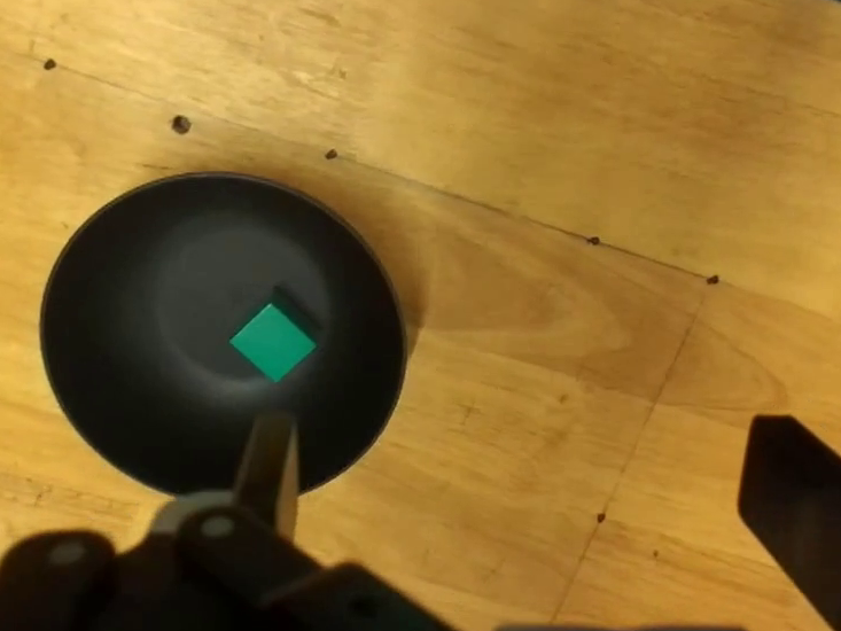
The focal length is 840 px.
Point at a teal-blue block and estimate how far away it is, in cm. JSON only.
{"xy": [273, 342], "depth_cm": 43.4}
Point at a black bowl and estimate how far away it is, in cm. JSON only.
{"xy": [211, 244], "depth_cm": 44.0}
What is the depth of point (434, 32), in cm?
41.0
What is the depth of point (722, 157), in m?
0.42
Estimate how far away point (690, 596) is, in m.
0.51
